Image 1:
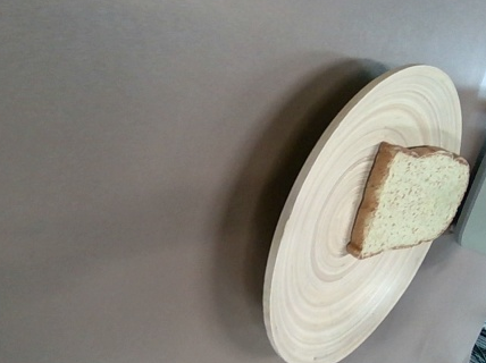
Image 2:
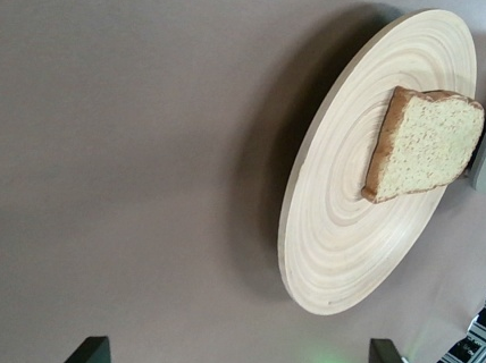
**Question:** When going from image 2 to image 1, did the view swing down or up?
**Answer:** Up.

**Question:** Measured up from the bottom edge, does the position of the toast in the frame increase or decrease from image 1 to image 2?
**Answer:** Increase.

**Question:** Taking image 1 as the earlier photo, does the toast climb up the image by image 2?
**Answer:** Yes.

